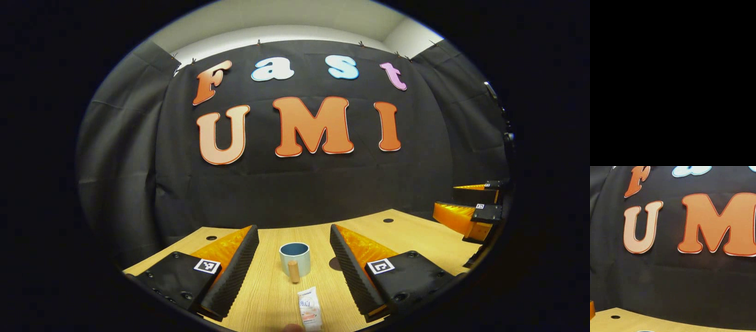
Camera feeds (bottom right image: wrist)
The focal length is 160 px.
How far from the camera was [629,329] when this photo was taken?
0.584 m

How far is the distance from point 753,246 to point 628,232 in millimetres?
704

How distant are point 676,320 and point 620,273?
475 mm

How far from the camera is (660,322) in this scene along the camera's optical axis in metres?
0.695

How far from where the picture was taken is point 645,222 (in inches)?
33.93

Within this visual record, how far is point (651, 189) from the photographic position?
867 mm

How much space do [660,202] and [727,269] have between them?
518mm

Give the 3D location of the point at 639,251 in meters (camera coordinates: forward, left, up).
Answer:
(0.863, 0.189, -0.014)

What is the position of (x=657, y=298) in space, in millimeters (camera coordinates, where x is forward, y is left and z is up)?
(780, 92, -280)

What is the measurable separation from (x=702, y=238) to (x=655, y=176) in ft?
1.842

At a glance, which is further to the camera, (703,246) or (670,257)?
(670,257)

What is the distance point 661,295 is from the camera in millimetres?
768

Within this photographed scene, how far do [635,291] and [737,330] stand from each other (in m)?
0.584

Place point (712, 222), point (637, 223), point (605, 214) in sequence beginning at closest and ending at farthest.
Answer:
point (712, 222) < point (637, 223) < point (605, 214)

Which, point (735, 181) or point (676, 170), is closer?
point (735, 181)

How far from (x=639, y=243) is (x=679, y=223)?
271mm

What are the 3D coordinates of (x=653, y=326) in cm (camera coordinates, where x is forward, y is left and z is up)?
(63.7, 11.4, -38.4)

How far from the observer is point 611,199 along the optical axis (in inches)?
41.47

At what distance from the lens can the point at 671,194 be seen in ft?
2.553

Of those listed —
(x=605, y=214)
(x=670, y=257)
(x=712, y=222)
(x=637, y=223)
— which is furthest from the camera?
(x=605, y=214)

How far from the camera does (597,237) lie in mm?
1037

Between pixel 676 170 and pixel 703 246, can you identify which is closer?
pixel 703 246

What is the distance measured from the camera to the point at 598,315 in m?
0.734
